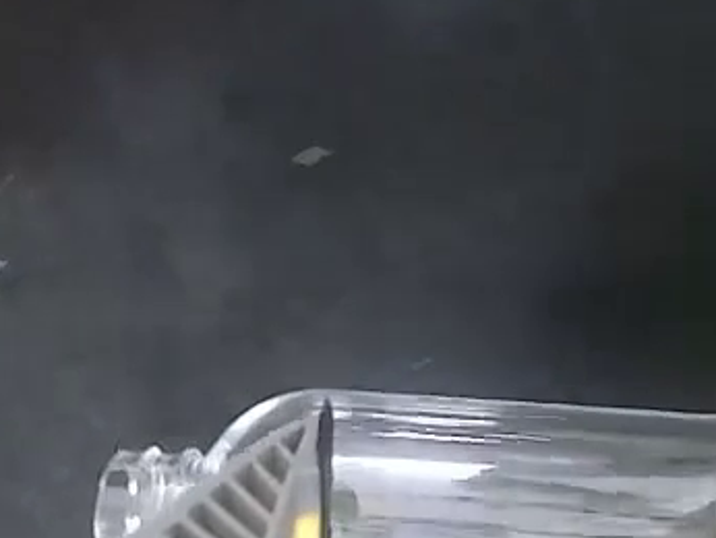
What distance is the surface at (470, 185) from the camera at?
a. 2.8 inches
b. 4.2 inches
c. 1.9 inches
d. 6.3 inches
d.

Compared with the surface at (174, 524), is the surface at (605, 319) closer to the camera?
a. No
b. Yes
a.

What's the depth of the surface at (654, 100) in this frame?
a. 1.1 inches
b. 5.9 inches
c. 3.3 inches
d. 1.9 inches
b.

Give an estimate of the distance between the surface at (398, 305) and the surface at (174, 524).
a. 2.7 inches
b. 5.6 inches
a.

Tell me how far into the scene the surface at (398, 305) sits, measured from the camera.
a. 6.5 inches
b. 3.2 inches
a.

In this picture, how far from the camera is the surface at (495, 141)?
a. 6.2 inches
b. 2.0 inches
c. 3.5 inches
a.

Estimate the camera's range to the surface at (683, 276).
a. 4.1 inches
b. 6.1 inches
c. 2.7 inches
b.

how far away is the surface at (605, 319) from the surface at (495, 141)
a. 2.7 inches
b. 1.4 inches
b.

